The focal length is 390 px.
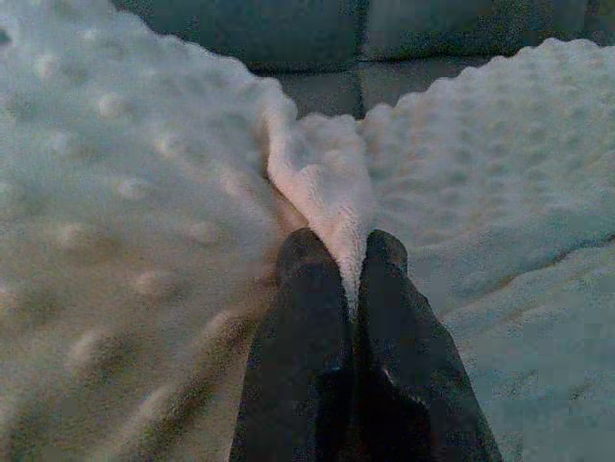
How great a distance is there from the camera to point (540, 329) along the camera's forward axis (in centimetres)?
10.4

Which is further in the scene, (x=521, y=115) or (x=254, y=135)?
(x=521, y=115)

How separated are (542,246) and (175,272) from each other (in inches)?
4.39

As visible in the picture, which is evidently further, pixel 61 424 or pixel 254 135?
pixel 254 135

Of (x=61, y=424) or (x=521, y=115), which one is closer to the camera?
(x=61, y=424)

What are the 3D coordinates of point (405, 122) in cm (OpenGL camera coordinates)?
(4.1, 4.6, -16.8)

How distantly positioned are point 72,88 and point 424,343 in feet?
0.341

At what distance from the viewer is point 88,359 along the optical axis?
68mm

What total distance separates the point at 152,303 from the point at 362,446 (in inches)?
1.86

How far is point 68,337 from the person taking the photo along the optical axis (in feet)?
0.228

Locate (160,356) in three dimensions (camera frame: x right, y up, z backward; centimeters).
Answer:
(-2.8, -2.4, -7.4)

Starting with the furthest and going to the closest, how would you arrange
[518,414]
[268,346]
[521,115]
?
[521,115] > [518,414] > [268,346]

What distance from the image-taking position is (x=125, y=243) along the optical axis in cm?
8.1

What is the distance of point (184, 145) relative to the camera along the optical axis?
104 mm

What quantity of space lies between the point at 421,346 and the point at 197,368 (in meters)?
0.043

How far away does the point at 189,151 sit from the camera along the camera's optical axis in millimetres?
105

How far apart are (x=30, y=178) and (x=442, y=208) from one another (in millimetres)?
117

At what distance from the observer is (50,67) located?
0.100 metres

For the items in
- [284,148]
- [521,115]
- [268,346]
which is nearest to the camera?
[268,346]

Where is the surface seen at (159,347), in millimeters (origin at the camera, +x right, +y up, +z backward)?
(-29, -23, -74)

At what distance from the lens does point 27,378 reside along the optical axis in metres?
0.065

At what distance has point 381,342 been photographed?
6.1 centimetres
